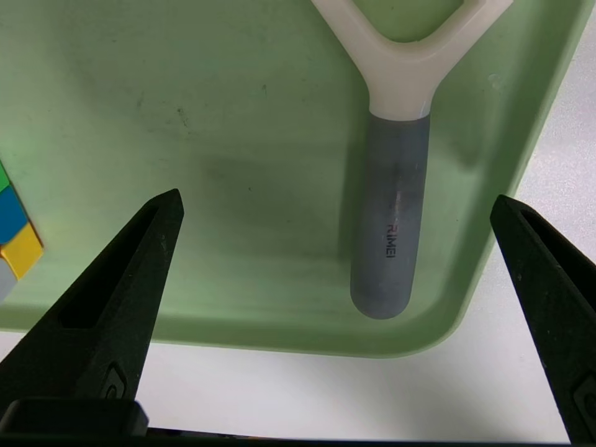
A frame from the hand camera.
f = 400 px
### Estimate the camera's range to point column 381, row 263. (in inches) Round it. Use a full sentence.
Point column 381, row 263 appears at a camera distance of 5 in.

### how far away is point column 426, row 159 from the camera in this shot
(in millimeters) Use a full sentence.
In this image, the depth of point column 426, row 159 is roughly 124 mm.

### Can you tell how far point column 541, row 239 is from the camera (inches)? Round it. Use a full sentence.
Relative to the camera, point column 541, row 239 sits at a depth of 4 in.

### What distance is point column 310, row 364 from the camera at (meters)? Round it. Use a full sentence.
The distance from the camera to point column 310, row 364 is 0.22 m.

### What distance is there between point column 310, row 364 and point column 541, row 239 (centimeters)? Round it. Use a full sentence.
The segment joining point column 310, row 364 and point column 541, row 239 has a length of 16 cm.

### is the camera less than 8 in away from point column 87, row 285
Yes

